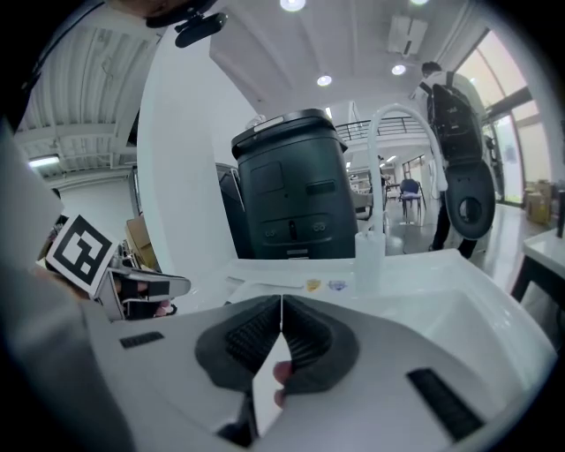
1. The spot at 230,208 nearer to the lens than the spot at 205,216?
no
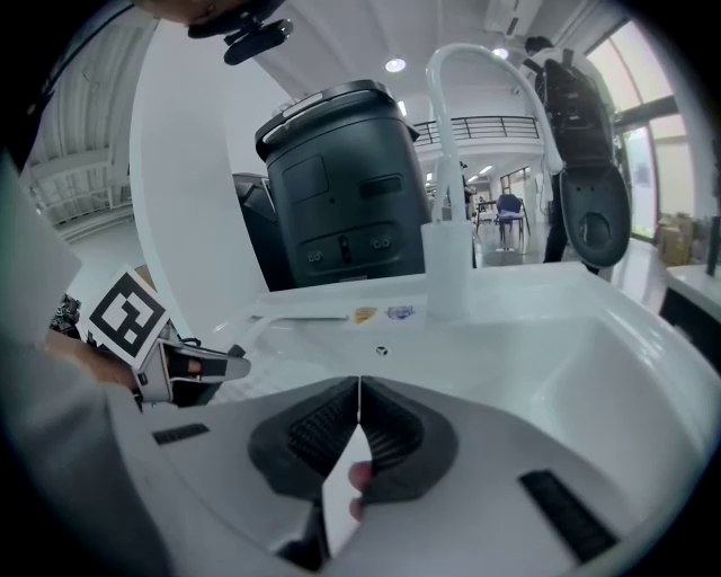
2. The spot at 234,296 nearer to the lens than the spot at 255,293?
yes
